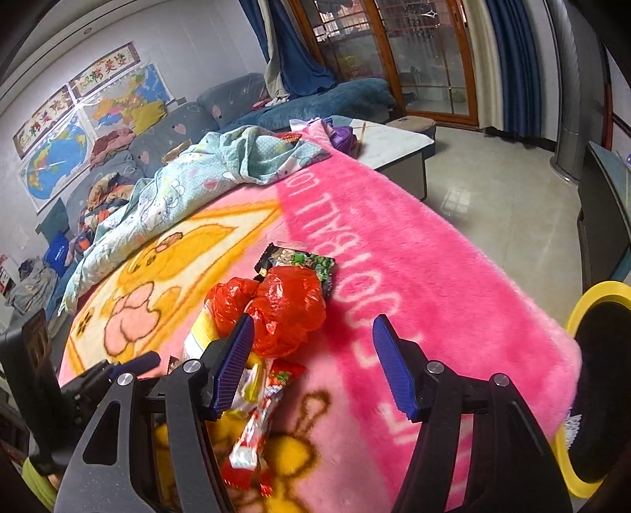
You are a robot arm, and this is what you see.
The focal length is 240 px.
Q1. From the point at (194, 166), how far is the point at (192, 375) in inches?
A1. 20.0 inches.

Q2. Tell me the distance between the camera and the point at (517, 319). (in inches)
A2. 5.3 inches.

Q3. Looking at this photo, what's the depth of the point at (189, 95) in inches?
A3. 83.9 inches.

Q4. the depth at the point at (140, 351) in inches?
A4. 9.4 inches.

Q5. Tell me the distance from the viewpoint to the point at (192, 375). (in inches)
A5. 2.7 inches.

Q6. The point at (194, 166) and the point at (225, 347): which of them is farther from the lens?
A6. The point at (194, 166).

